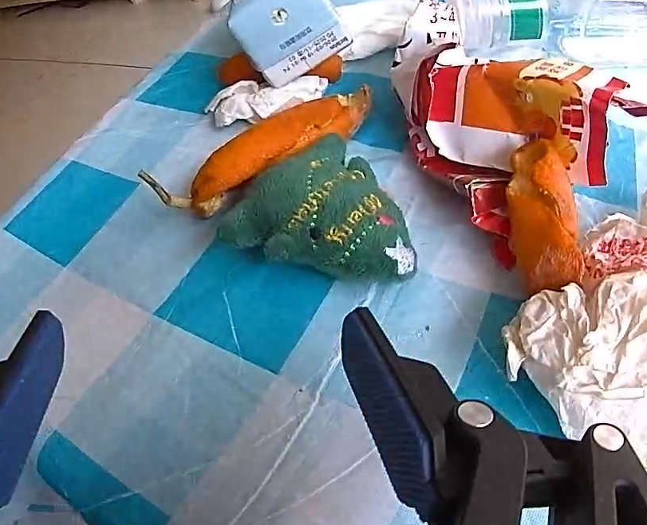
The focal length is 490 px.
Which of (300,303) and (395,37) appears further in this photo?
(395,37)

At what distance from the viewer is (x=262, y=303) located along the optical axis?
0.173 meters

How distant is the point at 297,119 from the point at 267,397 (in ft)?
0.380

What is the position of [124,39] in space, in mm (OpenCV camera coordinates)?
(-606, -700, 1330)

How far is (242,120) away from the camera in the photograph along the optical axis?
0.239 meters

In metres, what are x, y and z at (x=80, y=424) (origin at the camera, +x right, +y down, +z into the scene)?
(-0.079, 0.058, 0.147)

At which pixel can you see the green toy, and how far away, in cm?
[323, 220], 16.4 cm

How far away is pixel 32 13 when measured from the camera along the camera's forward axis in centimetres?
178.5

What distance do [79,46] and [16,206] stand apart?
148.9 centimetres

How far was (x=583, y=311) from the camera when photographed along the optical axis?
0.412 ft

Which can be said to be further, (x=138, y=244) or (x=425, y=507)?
(x=138, y=244)

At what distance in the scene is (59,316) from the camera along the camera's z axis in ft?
0.581

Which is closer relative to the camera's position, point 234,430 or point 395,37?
point 234,430

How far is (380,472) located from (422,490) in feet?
0.201

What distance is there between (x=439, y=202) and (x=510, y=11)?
112 mm

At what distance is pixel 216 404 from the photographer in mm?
150

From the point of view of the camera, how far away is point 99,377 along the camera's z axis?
0.520 ft

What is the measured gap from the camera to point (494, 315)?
0.160 meters
